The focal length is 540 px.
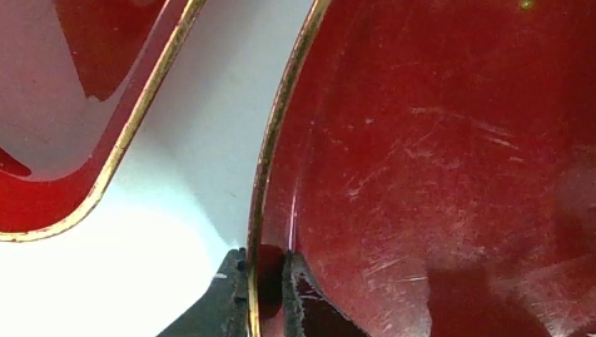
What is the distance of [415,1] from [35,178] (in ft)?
0.35

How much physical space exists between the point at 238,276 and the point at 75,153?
0.190ft

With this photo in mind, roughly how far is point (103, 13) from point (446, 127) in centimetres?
8.7

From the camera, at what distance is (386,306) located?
0.484ft

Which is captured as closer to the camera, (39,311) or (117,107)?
(117,107)

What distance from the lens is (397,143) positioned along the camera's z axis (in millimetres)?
132

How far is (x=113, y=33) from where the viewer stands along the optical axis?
0.426 ft

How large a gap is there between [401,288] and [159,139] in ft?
0.25

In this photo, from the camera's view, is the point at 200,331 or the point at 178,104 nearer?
the point at 200,331

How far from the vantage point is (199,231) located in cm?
15.1

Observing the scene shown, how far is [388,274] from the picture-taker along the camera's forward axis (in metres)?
0.14

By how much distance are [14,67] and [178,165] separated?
0.05 m

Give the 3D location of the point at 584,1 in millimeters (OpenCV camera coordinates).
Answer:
(63, -37, 123)

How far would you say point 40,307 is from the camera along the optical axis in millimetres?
164

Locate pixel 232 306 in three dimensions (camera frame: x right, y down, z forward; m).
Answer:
(-0.013, 0.026, 0.100)

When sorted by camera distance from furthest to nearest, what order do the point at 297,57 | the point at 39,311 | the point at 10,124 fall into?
the point at 39,311
the point at 10,124
the point at 297,57

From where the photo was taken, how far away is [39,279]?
16.0 cm

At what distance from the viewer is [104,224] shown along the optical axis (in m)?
0.15

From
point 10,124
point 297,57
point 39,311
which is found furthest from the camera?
point 39,311

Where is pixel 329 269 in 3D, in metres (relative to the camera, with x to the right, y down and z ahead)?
(0.008, 0.027, 0.141)

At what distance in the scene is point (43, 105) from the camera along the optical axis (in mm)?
137

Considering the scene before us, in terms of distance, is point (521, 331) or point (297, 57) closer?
point (297, 57)

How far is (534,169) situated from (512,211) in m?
0.01
